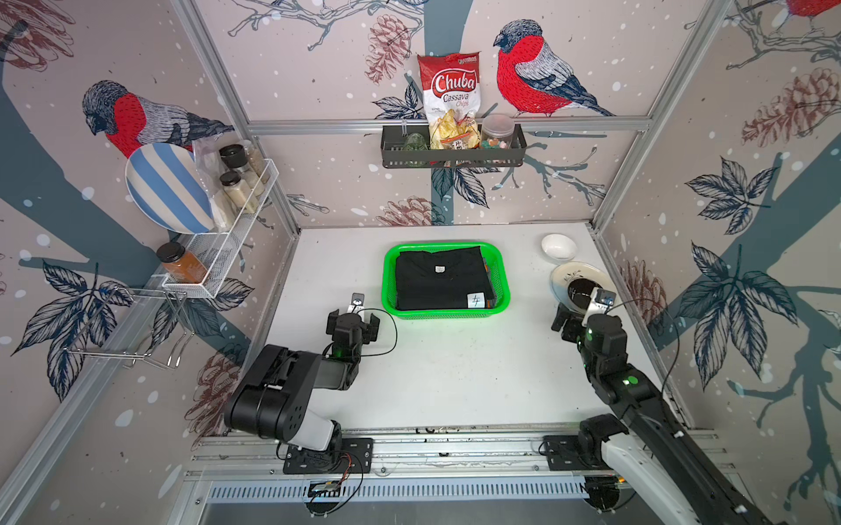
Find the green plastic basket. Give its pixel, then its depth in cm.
(496, 256), 103.0 cm
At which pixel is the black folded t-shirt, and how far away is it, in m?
(448, 278), 1.013 m
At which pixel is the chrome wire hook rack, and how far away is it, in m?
(164, 336), 0.692 m
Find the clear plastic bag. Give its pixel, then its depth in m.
(210, 166), 0.717 m
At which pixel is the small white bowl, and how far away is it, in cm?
(556, 246), 112.7 cm
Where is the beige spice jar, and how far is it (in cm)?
(242, 197), 78.4 cm
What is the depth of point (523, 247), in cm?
118.5
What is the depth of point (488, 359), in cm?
90.1
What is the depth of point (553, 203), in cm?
124.1
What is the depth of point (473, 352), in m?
0.91
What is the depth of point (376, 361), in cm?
90.5
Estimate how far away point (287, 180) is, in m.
1.11
